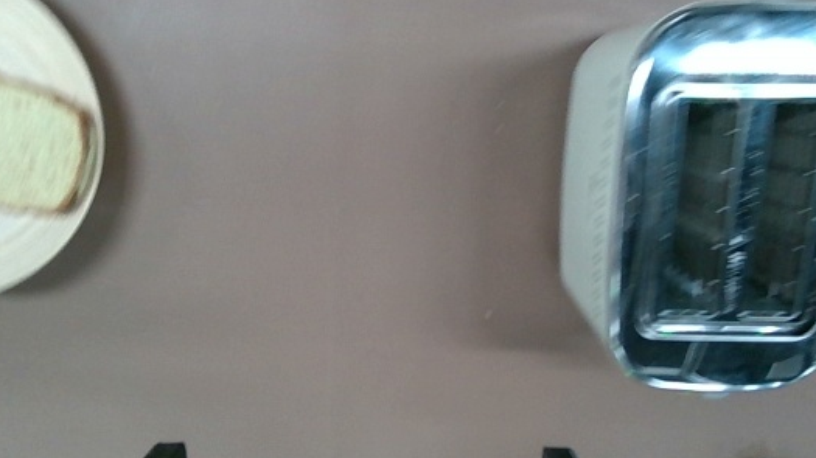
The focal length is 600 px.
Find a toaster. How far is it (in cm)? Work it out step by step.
Position in the image: (725, 118)
Opposite edges: (694, 389), (740, 1)
Apparent size = √((740 − 694)² + (389 − 1)²) = 391 px
Physical size ≈ 25.0 cm
Distance = focal length × physical size ÷ apparent size = 600 × 25.0 ÷ 391 = 38.4 cm
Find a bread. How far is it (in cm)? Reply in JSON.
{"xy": [6, 142], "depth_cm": 53.6}
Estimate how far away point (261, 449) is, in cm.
62.7
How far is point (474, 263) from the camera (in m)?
0.57
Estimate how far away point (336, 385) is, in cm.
60.8
